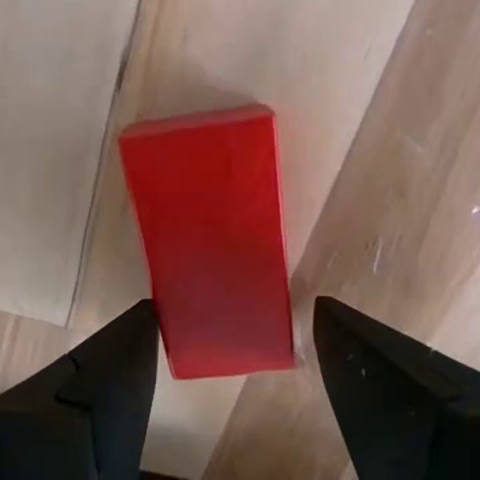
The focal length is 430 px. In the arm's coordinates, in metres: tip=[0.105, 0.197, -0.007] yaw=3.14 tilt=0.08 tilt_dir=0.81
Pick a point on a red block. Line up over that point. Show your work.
Red block: at (208, 240)
Spot straight below the gripper: (242, 315)
Gap right in the image ~ -0.009 m
Gap up in the image ~ 0.023 m
Image right, in the arm's axes = (cos(yaw), sin(yaw)) = (cos(3.14), sin(3.14)) = (-1.000, 0.002)
Image up, in the arm's axes = (-sin(yaw), cos(yaw)) = (-0.002, -1.000)
Move = gap right * image right + gap up * image up = -0.009 * (-1.000, 0.002) + 0.023 * (-0.002, -1.000) = (0.009, -0.023) m
New position = tip + move = (0.105, 0.197) + (0.009, -0.023) = (0.114, 0.174) m
Length of the move = sqrt(0.009**2 + (-0.023)**2) = 0.025 m
Lined up already (within 0.02 m)? 0.025 >= 0.02, so no
